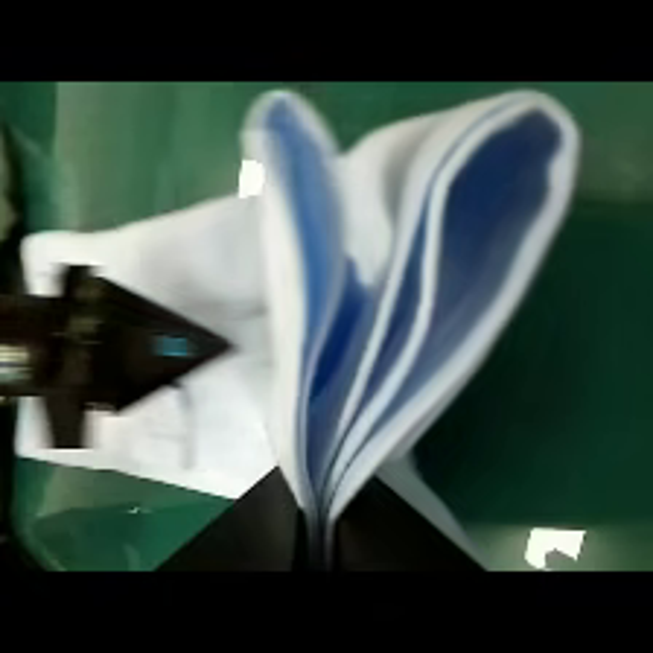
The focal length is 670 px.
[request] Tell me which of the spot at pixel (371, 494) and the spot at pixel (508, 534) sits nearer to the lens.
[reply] the spot at pixel (371, 494)
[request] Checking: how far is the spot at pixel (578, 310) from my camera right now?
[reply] approx. 265 mm
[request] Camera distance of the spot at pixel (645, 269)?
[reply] approx. 248 mm
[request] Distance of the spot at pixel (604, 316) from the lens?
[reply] approx. 259 mm
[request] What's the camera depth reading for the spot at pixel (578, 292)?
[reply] approx. 264 mm
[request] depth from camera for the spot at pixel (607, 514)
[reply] approx. 267 mm
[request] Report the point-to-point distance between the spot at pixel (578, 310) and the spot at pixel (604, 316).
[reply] approx. 10 mm
